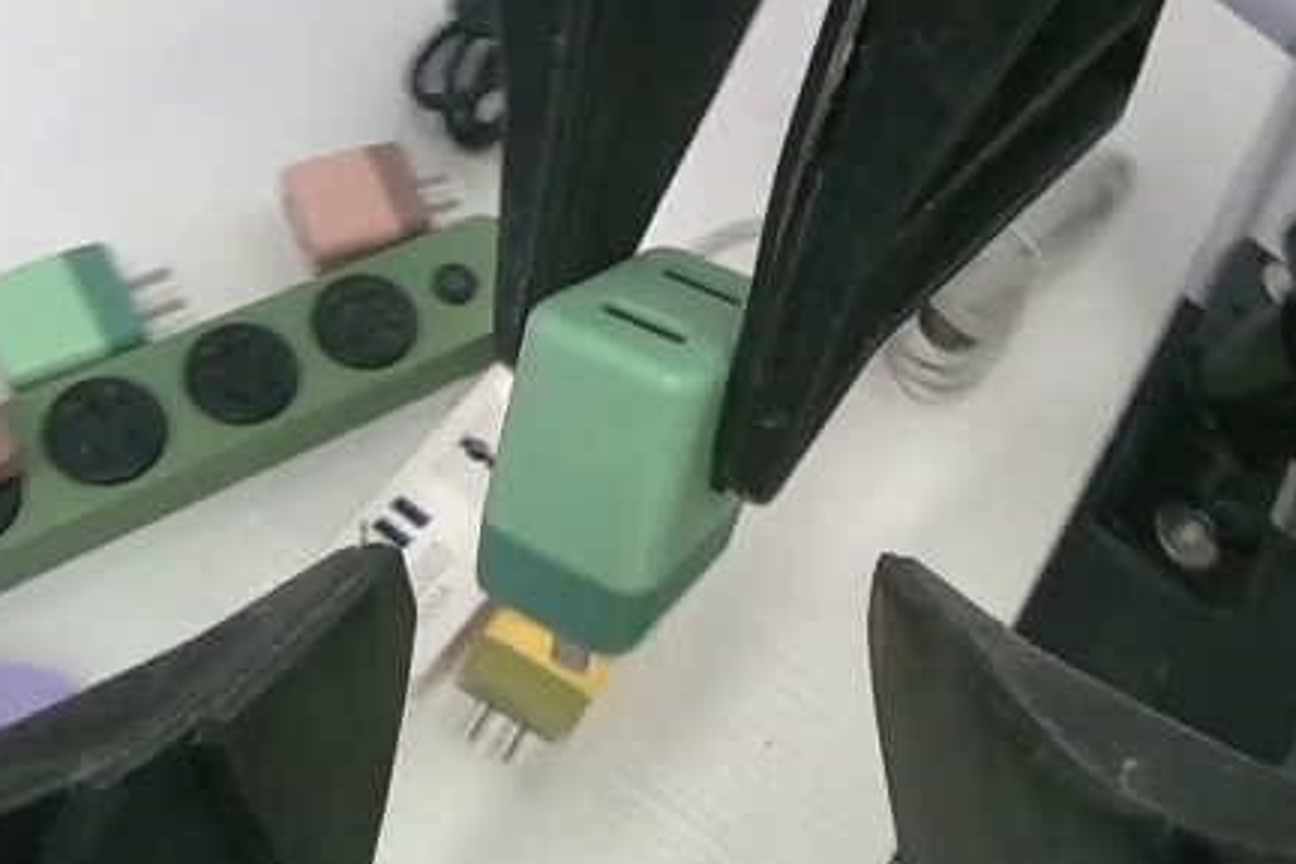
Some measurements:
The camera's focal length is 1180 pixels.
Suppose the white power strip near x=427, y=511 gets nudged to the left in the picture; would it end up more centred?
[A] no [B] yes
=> [A]
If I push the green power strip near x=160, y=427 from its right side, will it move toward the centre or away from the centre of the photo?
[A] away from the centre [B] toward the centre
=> [A]
